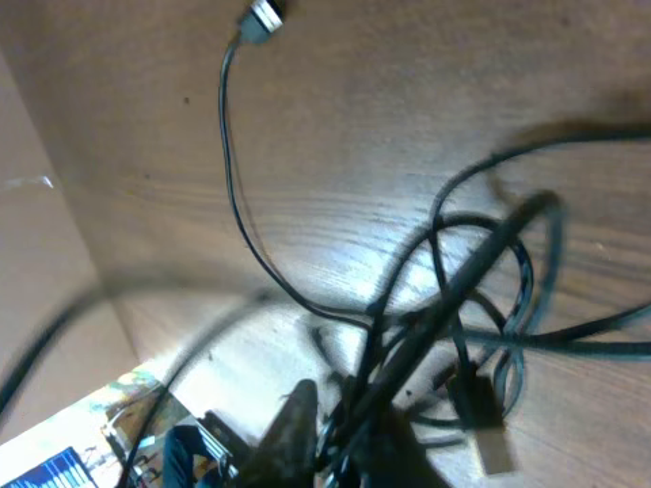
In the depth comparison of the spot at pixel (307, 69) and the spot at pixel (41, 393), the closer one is the spot at pixel (307, 69).
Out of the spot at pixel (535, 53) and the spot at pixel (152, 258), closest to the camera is the spot at pixel (535, 53).
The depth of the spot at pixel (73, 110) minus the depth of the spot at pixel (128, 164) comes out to 0.075 m.
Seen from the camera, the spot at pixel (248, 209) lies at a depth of 0.306 m.
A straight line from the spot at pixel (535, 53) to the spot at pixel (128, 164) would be 0.424 m long.
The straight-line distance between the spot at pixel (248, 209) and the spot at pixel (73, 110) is 0.364 m.
